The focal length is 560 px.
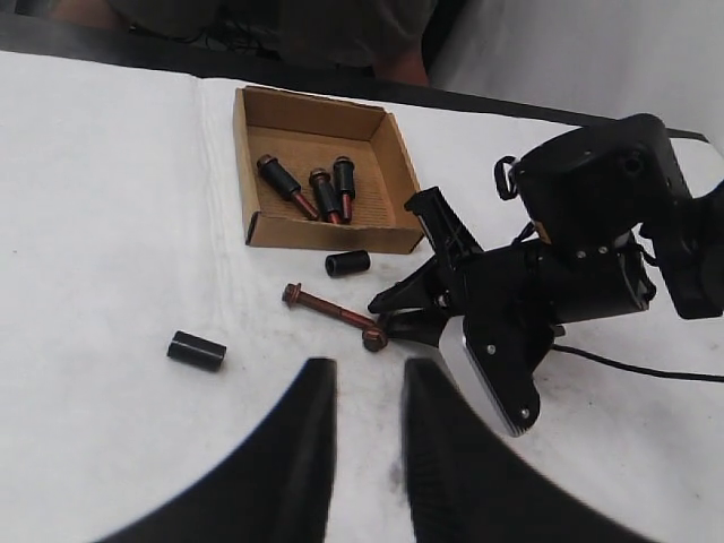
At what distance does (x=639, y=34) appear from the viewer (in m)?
1.00

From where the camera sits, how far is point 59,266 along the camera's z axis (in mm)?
376

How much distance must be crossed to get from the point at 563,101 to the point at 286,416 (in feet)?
4.03

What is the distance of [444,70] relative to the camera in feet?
5.50

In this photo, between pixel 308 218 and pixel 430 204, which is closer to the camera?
pixel 430 204

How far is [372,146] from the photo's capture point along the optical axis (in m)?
0.57

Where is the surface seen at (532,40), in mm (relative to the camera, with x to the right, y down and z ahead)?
(385, -473, 1282)

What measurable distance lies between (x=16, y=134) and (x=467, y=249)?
352mm

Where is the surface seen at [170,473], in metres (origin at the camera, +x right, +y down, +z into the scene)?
(-0.109, 0.128, 0.318)

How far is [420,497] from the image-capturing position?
0.10 meters

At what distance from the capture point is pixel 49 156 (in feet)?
1.41

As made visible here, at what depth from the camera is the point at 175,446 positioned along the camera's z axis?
32.8 cm

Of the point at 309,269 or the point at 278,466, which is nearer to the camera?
the point at 278,466

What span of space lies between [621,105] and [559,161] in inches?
34.53

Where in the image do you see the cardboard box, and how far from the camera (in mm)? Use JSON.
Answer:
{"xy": [318, 232], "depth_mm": 440}

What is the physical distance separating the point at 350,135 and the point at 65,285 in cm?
30.0

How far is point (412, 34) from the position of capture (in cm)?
105.8

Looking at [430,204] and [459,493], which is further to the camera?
[430,204]
